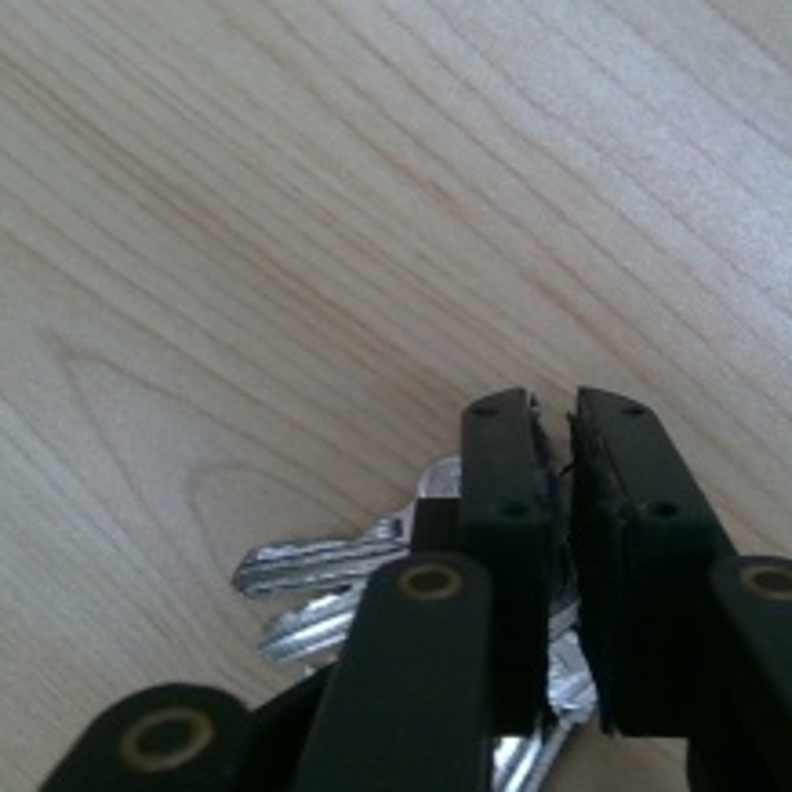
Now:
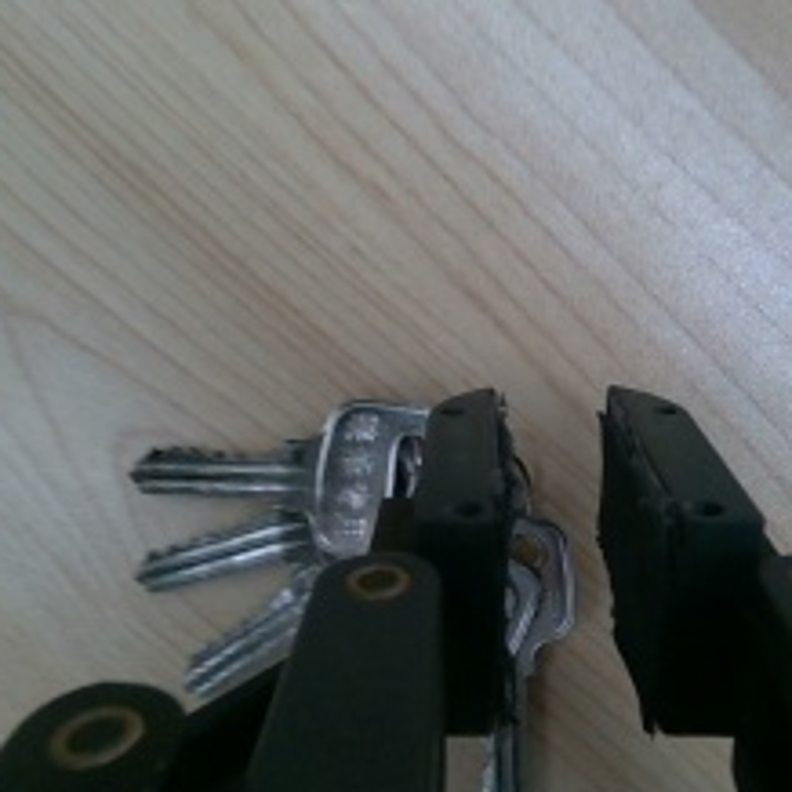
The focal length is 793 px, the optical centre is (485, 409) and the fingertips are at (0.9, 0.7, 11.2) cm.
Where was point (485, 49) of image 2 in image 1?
[538, 28]
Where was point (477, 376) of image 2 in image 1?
[561, 375]
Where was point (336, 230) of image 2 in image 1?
[398, 238]
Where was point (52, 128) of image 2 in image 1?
[93, 160]
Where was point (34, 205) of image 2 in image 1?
[82, 242]
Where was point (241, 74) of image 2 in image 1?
[283, 82]
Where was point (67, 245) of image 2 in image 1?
[120, 280]
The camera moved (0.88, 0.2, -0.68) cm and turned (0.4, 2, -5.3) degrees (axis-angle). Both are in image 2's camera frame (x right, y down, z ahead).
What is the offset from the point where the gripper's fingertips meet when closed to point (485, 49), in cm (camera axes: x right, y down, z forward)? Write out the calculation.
Match in image 1: (538, 28)
Lens distortion: small
With the camera's turn undone = (538, 28) rotated by (-0.4, -2, 5.3) degrees = (545, 41)
Shift in x = 545 - 485 = 60 px
Pixels from centre = 545 - 485 = 60 px
Depth = (focal length * move right - pixels from centre * move ahead) / shift = (793 * 0.88 - 60 * (-0.68)) / 60 = (697.84 - (-40.8)) / 60 = 738.64 / 60 = 12.3 cm
Right of the camera = (x - centre x) * depth / focal length = (485 - 485) * 12.3 / 793 = 0.0 cm
Down from the camera = (y - centre y) * depth / focal length = (49 - 409) * 12.3 / 793 = -5.6 cm
From the fingertips = (right, down, depth) - fingertips = (0.0, -5.6, 12.3) - (0.9, 0.7, 11.2) = (-0.9, -6.3, 1.1) cm
Between the fingers? no
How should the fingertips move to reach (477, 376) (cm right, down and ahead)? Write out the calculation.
Match in image 1: (561, 375)
Lens distortion: small
With the camera's turn undone = (561, 375) rotated by (-0.4, -2, 5.3) degrees = (536, 386)
Shift in x = 536 - 477 = 59 px
Pixels from centre = 536 - 485 = 51 px
Depth = (focal length * move right - pixels from centre * move ahead) / shift = (793 * 0.88 - 51 * (-0.68)) / 59 = (697.84 - (-34.68)) / 59 = 732.52 / 59 = 12.4 cm
Right of the camera = (x - centre x) * depth / focal length = (477 - 485) * 12.4 / 793 = -0.1 cm
Down from the camera = (y - centre y) * depth / focal length = (376 - 409) * 12.4 / 793 = -0.5 cm
From the fingertips = (right, down, depth) - fingertips = (-0.1, -0.5, 12.4) - (0.9, 0.7, 11.2) = (-1.0, -1.2, 1.2) cm
Between the fingers? maybe
